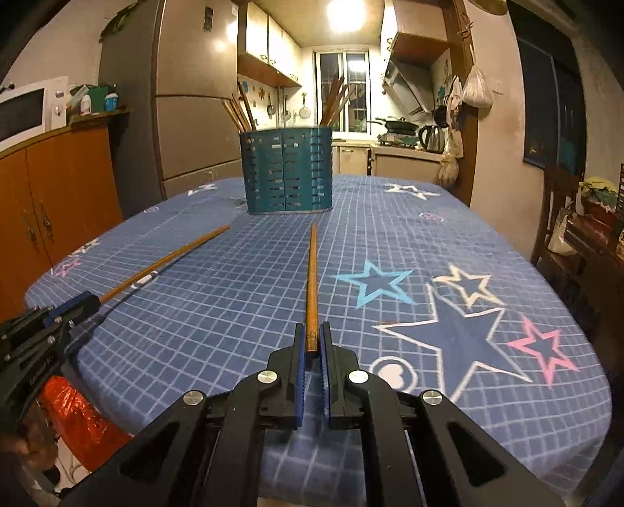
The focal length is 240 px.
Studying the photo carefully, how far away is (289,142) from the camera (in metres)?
0.34

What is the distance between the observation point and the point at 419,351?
0.434 feet

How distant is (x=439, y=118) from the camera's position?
1.12 meters

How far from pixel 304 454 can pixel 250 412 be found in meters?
0.06

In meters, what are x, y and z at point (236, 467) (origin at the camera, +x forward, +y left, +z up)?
(0.035, 0.016, -0.045)

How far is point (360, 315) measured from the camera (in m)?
0.17

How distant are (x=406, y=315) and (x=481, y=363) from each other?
0.223 ft

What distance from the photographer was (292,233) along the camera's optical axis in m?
0.31

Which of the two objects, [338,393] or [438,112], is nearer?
[338,393]

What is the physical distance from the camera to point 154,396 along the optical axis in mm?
101

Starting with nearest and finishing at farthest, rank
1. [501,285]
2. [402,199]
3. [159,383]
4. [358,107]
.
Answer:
1. [159,383]
2. [501,285]
3. [402,199]
4. [358,107]

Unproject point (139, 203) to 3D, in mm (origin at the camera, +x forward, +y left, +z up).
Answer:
(867, 769, 235)

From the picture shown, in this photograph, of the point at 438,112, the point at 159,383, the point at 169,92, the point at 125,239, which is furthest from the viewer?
the point at 438,112

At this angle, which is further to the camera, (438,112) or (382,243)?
(438,112)

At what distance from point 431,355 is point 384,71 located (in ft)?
9.07

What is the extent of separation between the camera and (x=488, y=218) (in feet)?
3.80

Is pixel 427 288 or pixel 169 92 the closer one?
pixel 427 288

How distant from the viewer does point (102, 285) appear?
0.685 feet

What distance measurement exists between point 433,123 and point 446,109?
0.81m

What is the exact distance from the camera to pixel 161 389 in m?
0.11

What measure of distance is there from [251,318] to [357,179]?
586 mm

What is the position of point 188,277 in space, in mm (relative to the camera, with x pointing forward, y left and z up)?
(220, 125, -23)

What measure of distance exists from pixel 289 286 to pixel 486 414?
0.18 metres
